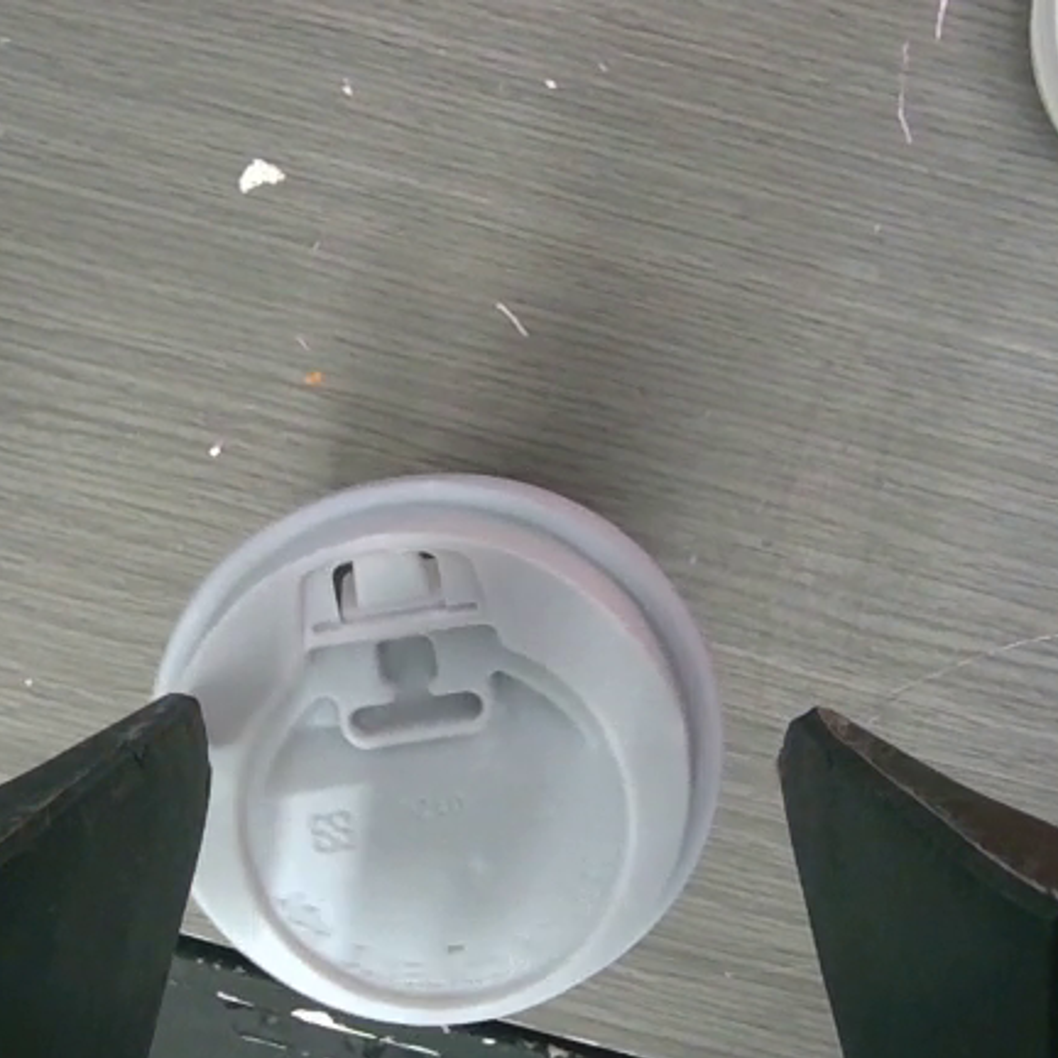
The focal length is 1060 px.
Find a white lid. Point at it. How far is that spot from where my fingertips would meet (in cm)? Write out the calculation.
Where the fingertips would meet: pixel (492, 730), depth ≈ 14.9 cm
White lid: pixel (437, 650), depth ≈ 14.8 cm
Forward = object depth − fingertip depth = 14.8 − 14.9 = -0.1 cm
Right of the fingertips ≈ -0.8 cm
Down from the fingertips ≈ -1.1 cm
Straight-line distance = √(forward² + right² + down²) = √((-0.1)² + (-0.8)² + (-1.1)²) = 1.4 cm
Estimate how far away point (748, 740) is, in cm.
26.3
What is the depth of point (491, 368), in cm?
24.6
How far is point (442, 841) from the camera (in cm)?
15.3
